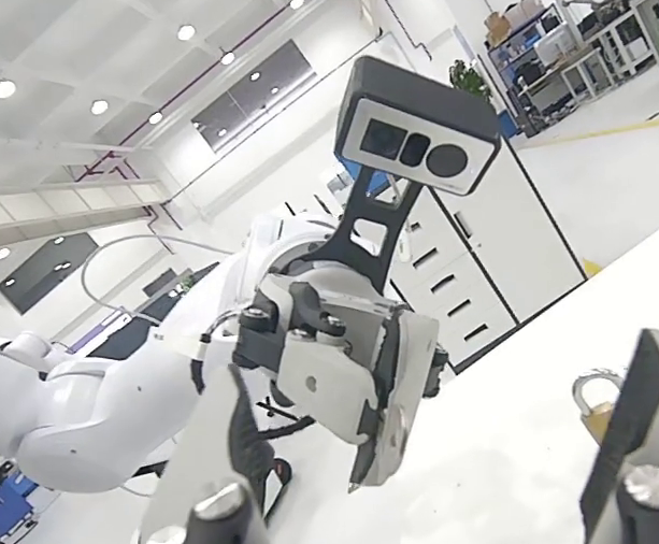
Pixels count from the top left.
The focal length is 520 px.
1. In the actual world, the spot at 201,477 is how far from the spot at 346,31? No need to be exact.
6518 mm
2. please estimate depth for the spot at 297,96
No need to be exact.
5874 mm
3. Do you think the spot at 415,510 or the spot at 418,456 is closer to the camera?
the spot at 415,510
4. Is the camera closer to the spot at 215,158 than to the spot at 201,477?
no
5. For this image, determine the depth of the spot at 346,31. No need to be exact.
6050 mm
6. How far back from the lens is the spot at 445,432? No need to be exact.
523 mm
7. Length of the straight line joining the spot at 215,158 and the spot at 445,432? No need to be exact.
5818 mm
